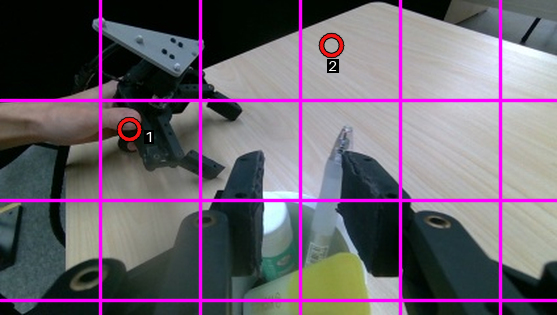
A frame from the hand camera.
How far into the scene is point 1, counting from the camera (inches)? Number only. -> 10.2
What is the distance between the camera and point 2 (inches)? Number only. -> 18.6
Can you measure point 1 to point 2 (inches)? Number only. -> 13.7
